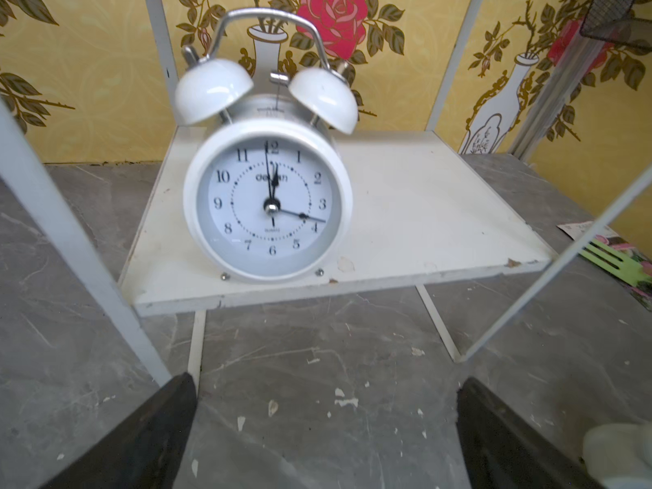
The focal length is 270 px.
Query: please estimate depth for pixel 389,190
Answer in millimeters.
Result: Roughly 236 mm.
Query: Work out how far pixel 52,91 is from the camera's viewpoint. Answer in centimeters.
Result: Roughly 41.6 cm.
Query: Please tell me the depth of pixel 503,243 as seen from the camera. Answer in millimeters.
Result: Roughly 206 mm.
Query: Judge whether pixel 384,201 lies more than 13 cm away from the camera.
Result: Yep.
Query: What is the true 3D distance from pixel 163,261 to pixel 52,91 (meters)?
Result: Roughly 0.488 m.
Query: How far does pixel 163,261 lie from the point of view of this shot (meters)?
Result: Roughly 0.158 m.
